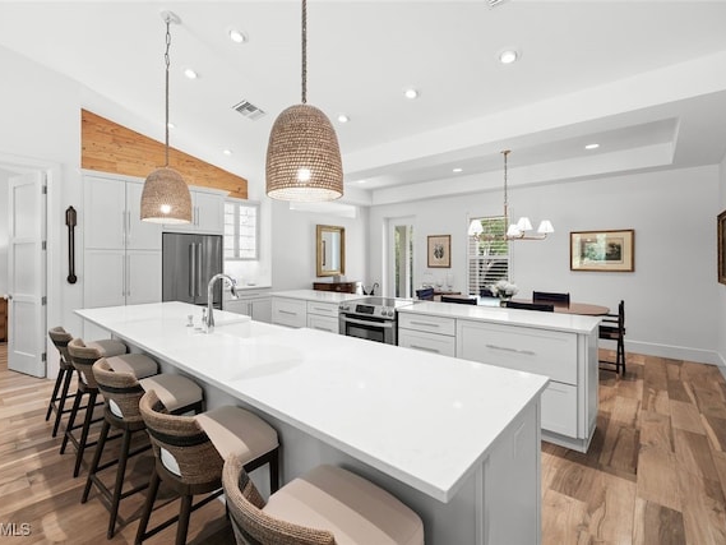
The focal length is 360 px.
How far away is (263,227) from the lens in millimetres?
6071

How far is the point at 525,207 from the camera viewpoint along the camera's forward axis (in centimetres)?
595

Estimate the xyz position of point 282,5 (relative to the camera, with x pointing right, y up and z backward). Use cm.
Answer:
(-56, 184, -244)

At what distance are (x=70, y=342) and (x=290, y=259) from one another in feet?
13.2

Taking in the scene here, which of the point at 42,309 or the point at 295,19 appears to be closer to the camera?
the point at 295,19

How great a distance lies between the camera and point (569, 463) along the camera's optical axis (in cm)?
242

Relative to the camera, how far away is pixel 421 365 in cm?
162

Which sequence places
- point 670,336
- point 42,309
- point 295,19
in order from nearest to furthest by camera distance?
1. point 295,19
2. point 42,309
3. point 670,336

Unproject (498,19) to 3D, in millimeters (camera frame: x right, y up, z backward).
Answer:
(865, 1625, -2325)

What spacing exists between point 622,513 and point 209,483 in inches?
83.8

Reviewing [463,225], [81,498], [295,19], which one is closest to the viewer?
[81,498]

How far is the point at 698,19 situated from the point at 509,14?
3.55 ft

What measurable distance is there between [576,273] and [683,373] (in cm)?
177

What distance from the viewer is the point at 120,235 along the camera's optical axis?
421 centimetres

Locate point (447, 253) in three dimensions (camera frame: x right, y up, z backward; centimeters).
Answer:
(159, 37, -685)

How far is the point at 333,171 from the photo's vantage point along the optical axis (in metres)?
1.40

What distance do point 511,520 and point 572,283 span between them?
17.0 feet

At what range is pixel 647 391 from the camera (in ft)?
12.3

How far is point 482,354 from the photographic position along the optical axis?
9.18 feet

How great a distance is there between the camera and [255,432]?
1.41m

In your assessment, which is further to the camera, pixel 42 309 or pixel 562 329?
pixel 42 309

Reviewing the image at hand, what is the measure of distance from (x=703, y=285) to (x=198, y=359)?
5.98m
